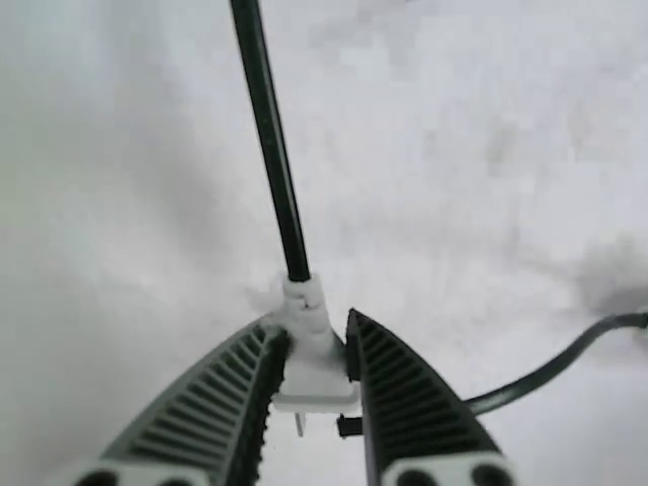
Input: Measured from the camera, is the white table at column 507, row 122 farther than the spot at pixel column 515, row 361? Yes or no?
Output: No.
